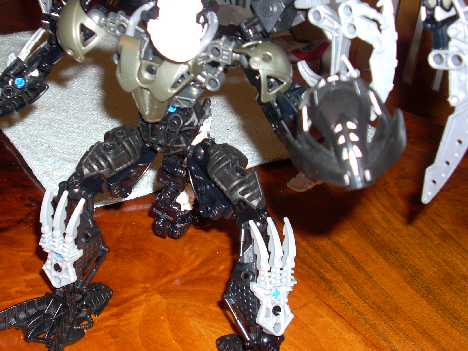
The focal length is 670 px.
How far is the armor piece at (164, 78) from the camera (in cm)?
34.2
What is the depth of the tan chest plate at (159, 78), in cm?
34.2
